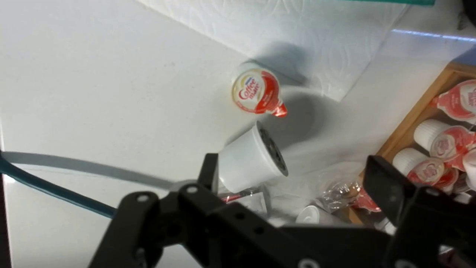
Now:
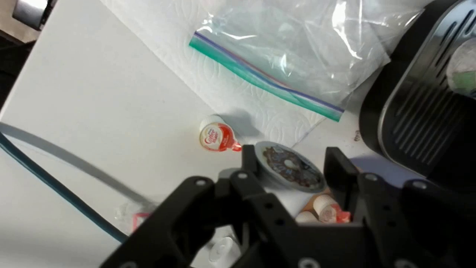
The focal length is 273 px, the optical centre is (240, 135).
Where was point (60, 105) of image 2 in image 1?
[56, 111]
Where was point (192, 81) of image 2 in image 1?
[199, 22]
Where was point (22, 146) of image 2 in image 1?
[40, 171]
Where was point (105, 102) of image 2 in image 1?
[104, 90]
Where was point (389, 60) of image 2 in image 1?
out of view
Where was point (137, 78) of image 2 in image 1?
[128, 45]
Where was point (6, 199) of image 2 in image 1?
[55, 229]
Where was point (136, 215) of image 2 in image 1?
hidden
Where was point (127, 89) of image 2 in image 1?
[123, 63]
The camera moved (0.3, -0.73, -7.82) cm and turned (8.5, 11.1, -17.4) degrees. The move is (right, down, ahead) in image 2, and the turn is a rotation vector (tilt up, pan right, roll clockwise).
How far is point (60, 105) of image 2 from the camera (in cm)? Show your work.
In image 1: (56, 111)
Lens distortion: small
With the camera's turn undone = (56, 111) rotated by (-8.5, -11.1, 17.4) degrees = (-15, 80)
Shift in x = -15 - 60 = -75 px
Pixels from centre = -15 - 240 = -255 px
Depth = (focal length · move right - pixels from centre · move ahead) / shift = (273 · 0.3 - (-255) · (-7.82)) / (-75) = (81.9 - 1994.1) / (-75) = -1912.2 / (-75) = 25.5 cm
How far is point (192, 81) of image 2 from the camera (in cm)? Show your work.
In image 1: (199, 22)
Lens distortion: small
With the camera's turn undone = (199, 22) rotated by (-8.5, -11.1, 17.4) degrees = (177, 49)
Shift in y = 49 - 81 = -32 px
Pixels from centre = 49 - 135 = -86 px
Depth = (focal length · move down - pixels from centre · move ahead) / shift = (273 · (-0.73) - (-86) · (-7.82)) / (-32) = (-199.29 - 672.52) / (-32) = -871.81 / (-32) = 27.2 cm
